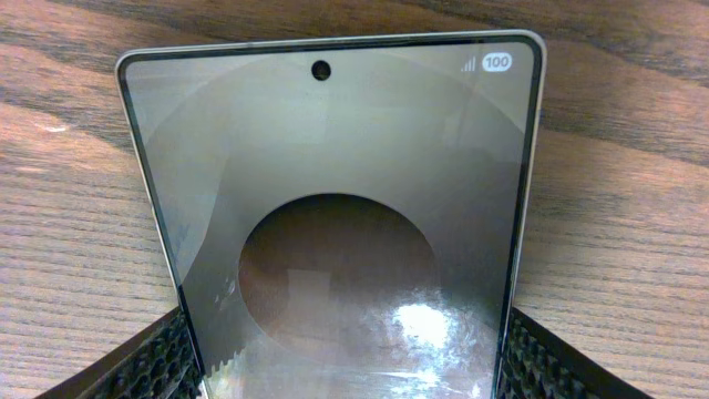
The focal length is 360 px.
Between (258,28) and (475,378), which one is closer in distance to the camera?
(258,28)

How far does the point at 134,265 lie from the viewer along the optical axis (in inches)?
3.59

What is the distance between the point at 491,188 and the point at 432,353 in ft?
0.150

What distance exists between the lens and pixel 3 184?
3.29 inches

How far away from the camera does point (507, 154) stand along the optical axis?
73 millimetres

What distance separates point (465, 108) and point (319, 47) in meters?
0.030

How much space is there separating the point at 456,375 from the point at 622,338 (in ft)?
0.157

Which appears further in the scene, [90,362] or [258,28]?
[90,362]

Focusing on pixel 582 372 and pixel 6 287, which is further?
pixel 6 287

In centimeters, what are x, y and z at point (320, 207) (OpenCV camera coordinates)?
(-0.8, 0.2, 7.9)

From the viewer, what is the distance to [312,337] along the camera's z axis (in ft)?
0.303

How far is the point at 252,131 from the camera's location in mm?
72

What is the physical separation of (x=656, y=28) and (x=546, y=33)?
0.021 metres

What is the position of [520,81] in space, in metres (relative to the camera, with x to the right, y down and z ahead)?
(0.031, -0.022, 0.068)

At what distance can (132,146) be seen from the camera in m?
0.080

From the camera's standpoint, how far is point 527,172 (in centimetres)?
7.6

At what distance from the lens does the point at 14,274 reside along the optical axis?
0.304ft

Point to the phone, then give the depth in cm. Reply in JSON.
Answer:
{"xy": [332, 166], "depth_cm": 7.5}
